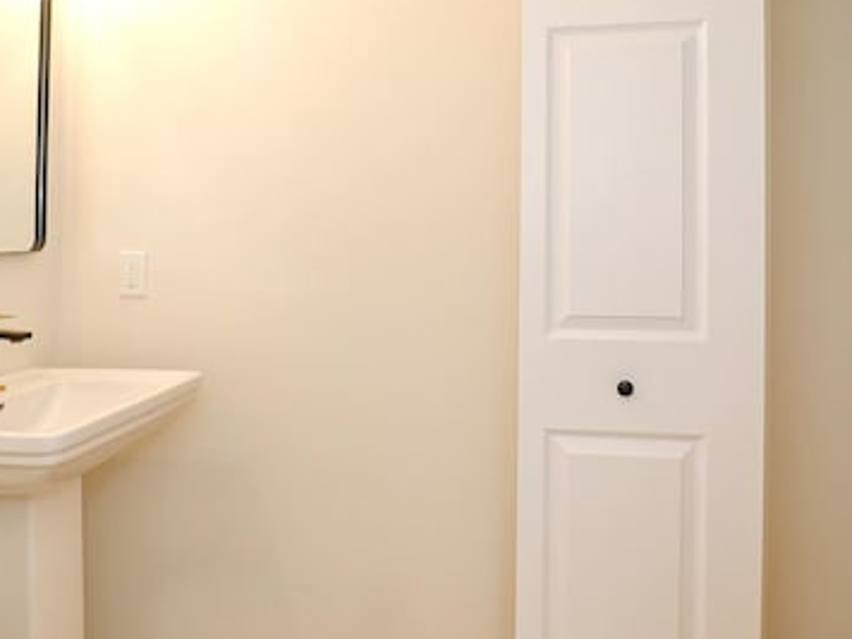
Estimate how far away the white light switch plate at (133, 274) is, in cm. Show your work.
Endpoints: (133, 249), (133, 299)
Real size ≈ 14.5 cm
Apparent size = 299 - 249 = 50 px
Focal length ≈ 720 px
Distance from the camera = focal length · real size / apparent size = 720 · 14.5 / 50 = 208.8 cm
